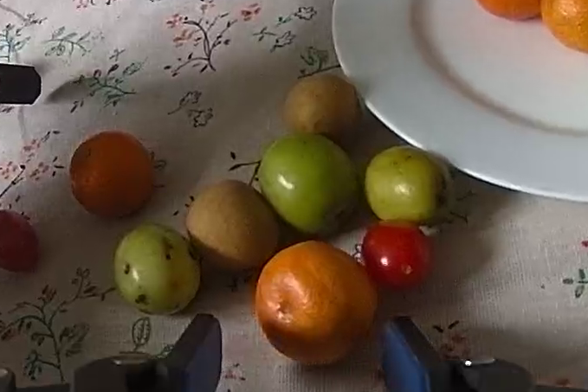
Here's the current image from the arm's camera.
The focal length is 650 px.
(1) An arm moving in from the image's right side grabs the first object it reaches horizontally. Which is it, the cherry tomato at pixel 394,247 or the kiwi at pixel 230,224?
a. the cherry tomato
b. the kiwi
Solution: a
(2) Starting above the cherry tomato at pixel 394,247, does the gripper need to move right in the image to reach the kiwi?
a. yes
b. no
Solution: b
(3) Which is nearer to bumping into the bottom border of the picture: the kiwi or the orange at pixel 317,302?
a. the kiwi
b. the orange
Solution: b
